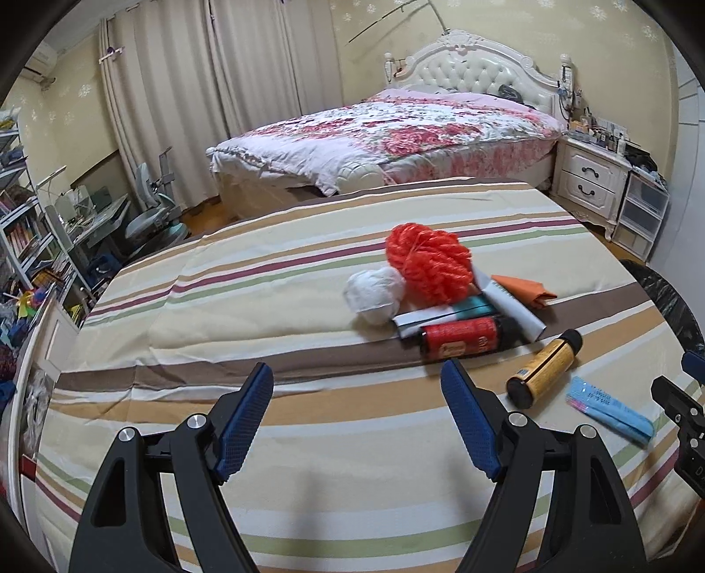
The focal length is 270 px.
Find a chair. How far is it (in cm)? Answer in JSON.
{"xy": [149, 216], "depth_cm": 158.3}
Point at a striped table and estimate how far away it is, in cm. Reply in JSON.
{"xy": [273, 308], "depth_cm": 23.6}
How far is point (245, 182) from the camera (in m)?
1.108
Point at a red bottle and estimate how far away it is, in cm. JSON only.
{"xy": [463, 338], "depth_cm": 16.3}
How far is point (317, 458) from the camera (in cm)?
14.0
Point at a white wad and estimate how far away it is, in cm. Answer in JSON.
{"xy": [375, 295], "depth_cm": 18.8}
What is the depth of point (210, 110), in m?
1.836
